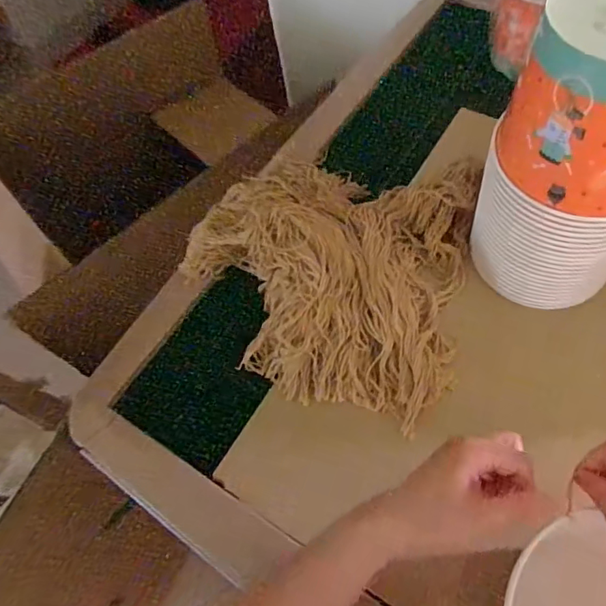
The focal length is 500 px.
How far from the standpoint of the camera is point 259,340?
560 mm

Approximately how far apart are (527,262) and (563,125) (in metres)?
0.18

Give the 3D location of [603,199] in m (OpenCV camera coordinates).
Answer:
(0.247, -0.085, 0.388)

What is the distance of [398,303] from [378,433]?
13.5cm

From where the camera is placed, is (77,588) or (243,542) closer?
(77,588)

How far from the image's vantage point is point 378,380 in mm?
522

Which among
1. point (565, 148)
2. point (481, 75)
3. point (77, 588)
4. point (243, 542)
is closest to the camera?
point (565, 148)

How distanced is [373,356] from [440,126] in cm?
36.9

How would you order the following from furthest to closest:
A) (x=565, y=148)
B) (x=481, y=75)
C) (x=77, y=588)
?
(x=481, y=75), (x=77, y=588), (x=565, y=148)

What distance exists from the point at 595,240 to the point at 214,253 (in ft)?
1.34

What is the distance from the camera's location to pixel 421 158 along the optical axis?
0.68 metres

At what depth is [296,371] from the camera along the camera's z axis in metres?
0.53

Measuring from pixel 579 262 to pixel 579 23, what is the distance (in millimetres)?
212

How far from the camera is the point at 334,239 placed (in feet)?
1.83

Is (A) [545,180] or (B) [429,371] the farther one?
(B) [429,371]

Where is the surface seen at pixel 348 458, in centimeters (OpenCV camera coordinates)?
(4.7, 15.6, 50.9)

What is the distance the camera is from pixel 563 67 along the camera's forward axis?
1.098 feet

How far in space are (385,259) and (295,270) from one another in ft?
0.33

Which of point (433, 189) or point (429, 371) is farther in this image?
point (433, 189)

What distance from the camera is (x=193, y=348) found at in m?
0.62

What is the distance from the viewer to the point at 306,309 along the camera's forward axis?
0.53 m

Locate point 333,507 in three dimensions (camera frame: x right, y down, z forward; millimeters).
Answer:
(30, 197, 491)

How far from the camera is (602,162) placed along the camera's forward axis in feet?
1.18
